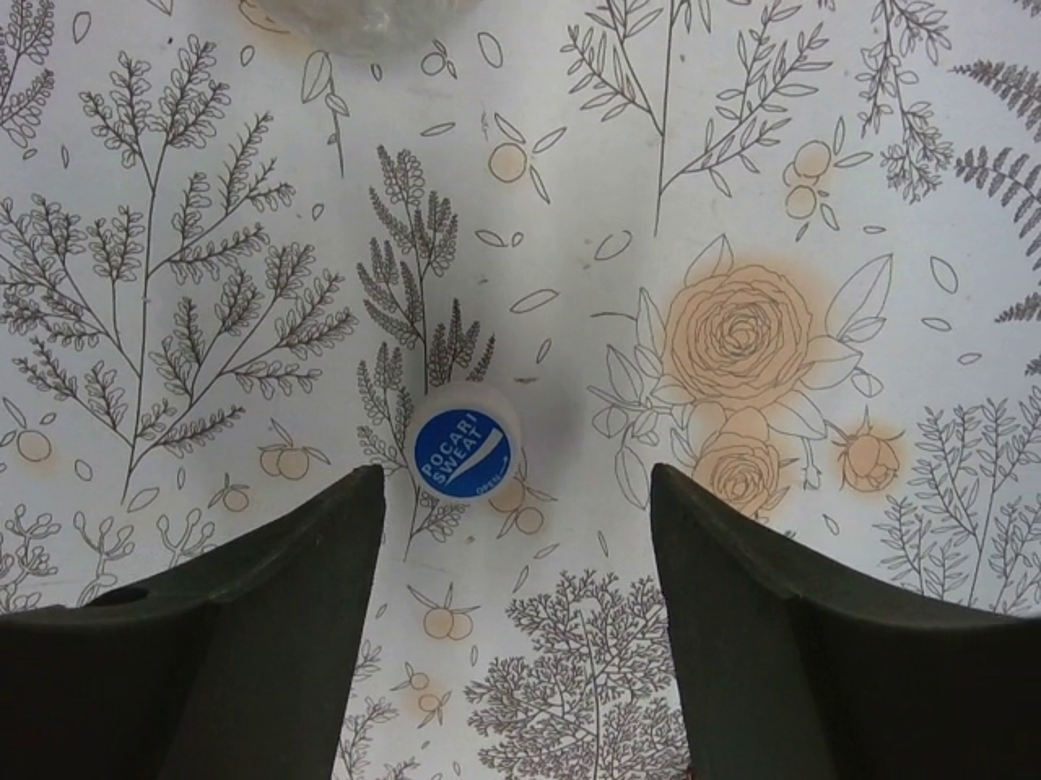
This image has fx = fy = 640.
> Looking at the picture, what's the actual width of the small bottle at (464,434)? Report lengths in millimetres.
about 29 mm
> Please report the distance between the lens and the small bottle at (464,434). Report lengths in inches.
about 6.3 in
